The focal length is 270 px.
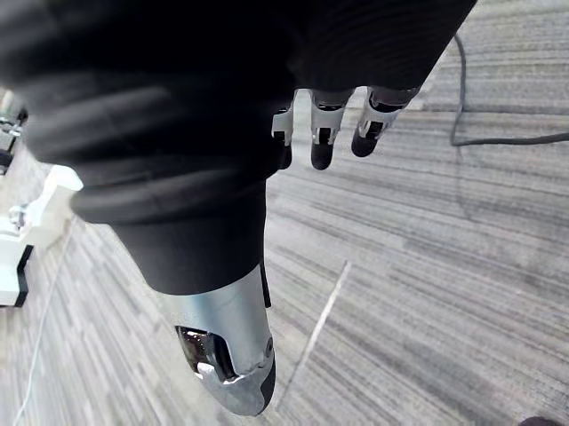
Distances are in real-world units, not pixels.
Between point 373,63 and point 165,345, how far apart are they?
2.856ft

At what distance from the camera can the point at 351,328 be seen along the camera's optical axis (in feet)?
1.524

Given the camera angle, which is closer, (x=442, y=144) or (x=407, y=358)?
(x=407, y=358)

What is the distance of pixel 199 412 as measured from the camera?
2.018ft

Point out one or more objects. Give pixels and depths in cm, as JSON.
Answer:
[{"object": "carpet", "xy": [427, 266], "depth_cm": 43.0}]

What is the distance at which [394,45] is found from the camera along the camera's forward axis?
6.9 cm

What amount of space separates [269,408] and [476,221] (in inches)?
19.18

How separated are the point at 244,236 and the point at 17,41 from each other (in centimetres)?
5.0

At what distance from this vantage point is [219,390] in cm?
7.5

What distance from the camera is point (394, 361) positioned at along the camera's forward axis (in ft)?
1.349

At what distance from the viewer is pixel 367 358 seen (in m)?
0.434

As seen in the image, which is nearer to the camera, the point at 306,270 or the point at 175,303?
the point at 175,303

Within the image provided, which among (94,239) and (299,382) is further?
(94,239)

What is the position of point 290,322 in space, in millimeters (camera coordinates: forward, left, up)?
(542, -24, -204)

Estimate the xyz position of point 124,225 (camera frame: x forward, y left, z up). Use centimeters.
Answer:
(5.5, 3.2, -0.1)

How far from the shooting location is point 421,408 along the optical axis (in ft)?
1.221

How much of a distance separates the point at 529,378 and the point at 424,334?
120 millimetres

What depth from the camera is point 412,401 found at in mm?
381
